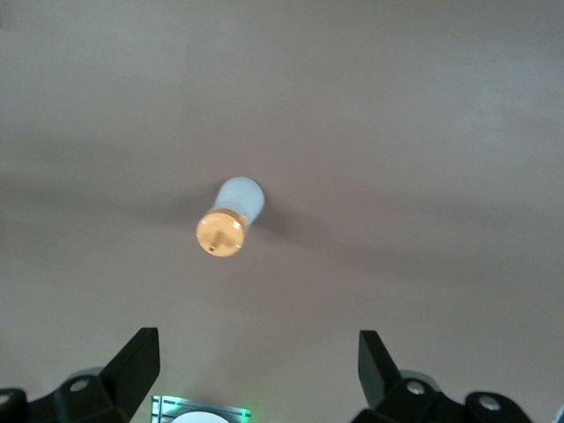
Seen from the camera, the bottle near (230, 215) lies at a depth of 374 millimetres.
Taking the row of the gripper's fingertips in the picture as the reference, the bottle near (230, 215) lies above it.
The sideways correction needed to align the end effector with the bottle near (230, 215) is 46 millimetres to the left.
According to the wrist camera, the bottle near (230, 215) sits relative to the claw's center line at 32 millimetres up.
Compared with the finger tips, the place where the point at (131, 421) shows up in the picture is lower.
